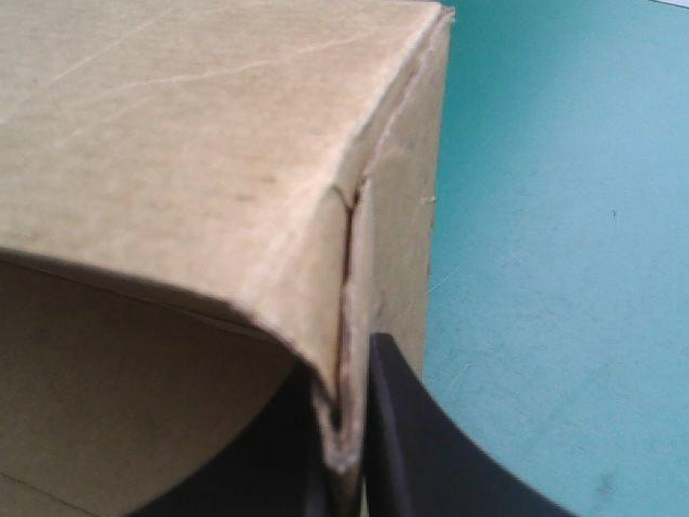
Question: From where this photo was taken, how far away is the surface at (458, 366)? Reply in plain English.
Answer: 250 millimeters from the camera.

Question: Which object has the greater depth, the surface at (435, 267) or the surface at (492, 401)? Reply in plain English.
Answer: My answer is the surface at (435, 267).

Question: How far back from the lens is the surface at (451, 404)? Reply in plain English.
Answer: Approximately 242 millimeters.

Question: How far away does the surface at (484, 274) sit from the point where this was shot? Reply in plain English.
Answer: That's 274 millimeters.

